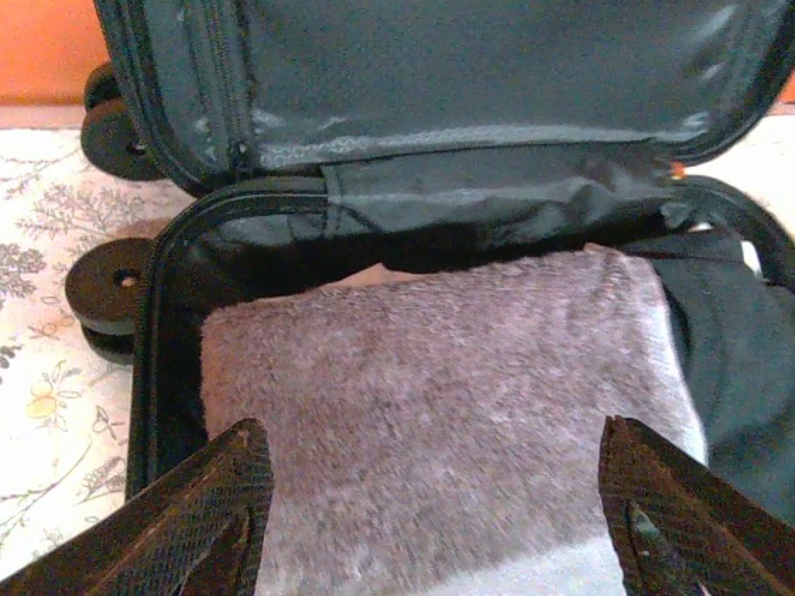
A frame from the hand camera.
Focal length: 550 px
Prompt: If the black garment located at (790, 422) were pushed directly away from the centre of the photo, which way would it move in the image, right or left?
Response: Right.

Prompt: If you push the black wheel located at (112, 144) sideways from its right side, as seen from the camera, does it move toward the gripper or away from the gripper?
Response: Away from the gripper.

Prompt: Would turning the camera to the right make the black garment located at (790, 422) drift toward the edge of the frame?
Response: No.

